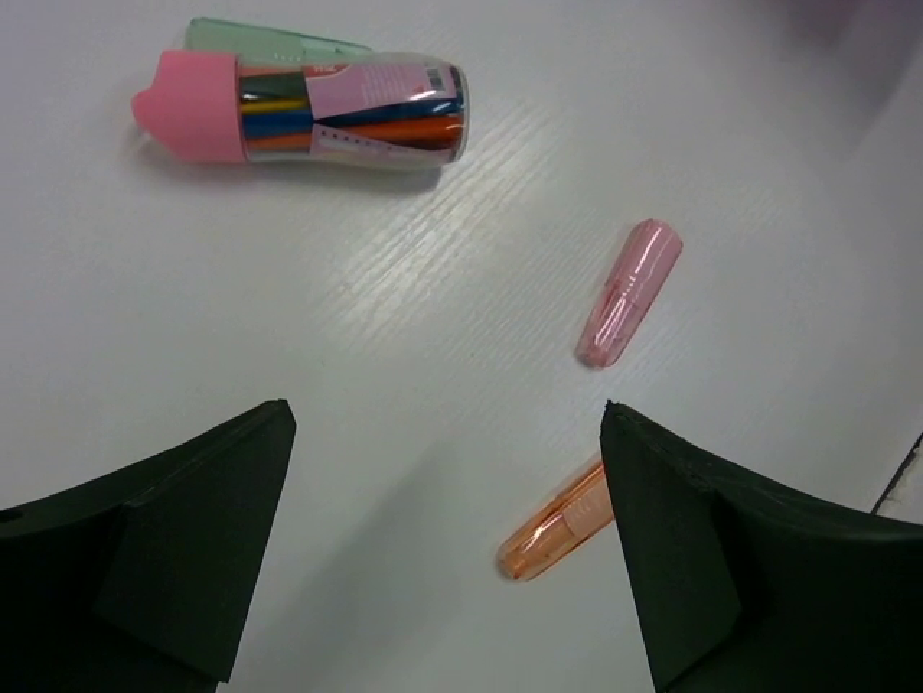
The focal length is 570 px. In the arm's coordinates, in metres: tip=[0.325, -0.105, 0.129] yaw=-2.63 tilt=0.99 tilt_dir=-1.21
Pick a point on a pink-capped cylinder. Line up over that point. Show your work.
Pink-capped cylinder: at (652, 249)
Going straight down, the gripper lands at: (394, 413)
Gap right in the image ≈ 0.135 m
Gap up in the image ≈ 0.085 m
Image right, in the arm's axes = (cos(yaw), sin(yaw)) = (cos(-2.63), sin(-2.63)) = (-0.872, -0.490)
Image up, in the arm's axes = (-sin(yaw), cos(yaw)) = (0.490, -0.872)
Move = gap right · image right + gap up · image up = 0.135 · (-0.872, -0.490) + 0.085 · (0.490, -0.872) = (-0.076, -0.140) m
Goal = tip + move = (0.325, -0.105) + (-0.076, -0.140) = (0.249, -0.245) m
Length of the move = √((-0.076)² + (-0.140)²) = 0.159 m
Lined up before the move (within 0.02 m)? 0.159 ≥ 0.02, so no
